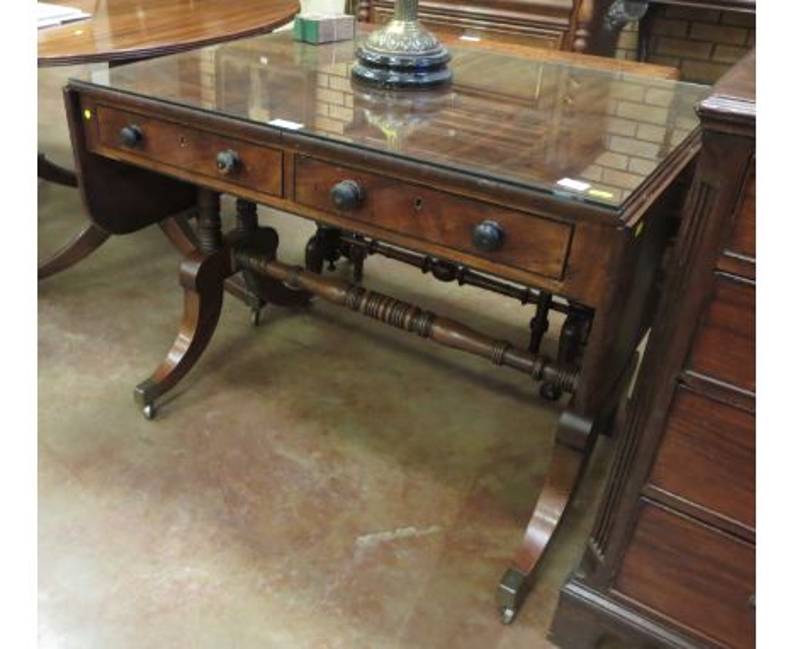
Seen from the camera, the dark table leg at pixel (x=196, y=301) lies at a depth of 2.07 meters.
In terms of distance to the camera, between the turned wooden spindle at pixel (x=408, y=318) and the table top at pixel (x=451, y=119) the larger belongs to the turned wooden spindle.
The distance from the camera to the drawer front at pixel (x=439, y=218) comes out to 1.52 meters.
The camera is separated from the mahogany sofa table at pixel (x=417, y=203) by 1.53 meters.
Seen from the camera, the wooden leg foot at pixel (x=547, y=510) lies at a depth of 1.75 meters.
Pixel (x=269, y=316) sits 2.44 meters from the camera.
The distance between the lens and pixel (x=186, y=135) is 1.70 meters.
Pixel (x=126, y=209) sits 1.96 meters from the camera.
